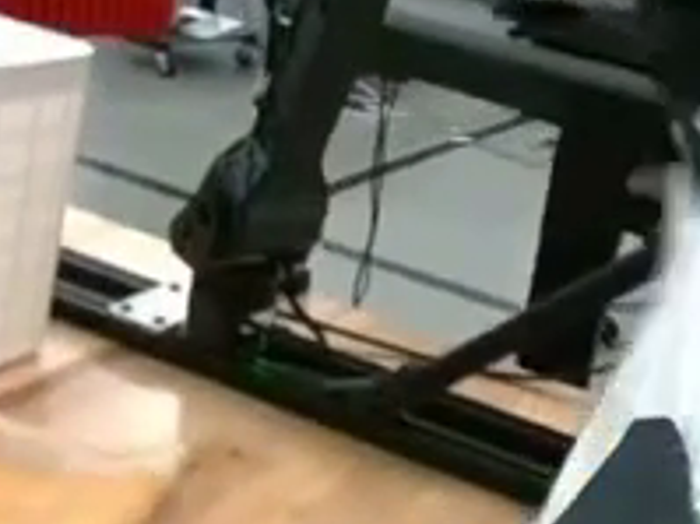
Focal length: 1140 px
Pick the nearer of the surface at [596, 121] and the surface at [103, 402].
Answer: surface at [103, 402]
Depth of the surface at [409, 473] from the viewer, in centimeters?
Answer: 76.7
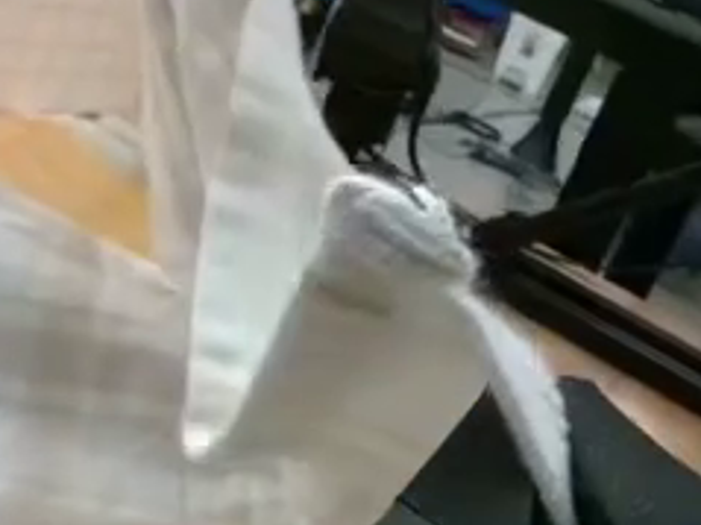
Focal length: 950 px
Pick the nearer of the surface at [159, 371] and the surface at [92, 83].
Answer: surface at [159, 371]
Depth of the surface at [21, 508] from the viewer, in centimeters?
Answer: 34.0
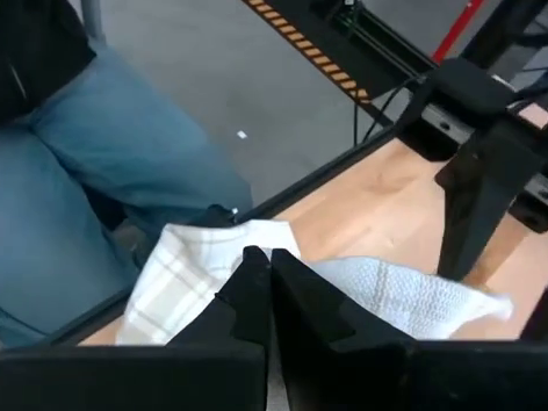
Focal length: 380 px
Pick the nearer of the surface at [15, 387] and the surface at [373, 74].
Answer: surface at [15, 387]
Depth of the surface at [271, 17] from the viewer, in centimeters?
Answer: 186.4
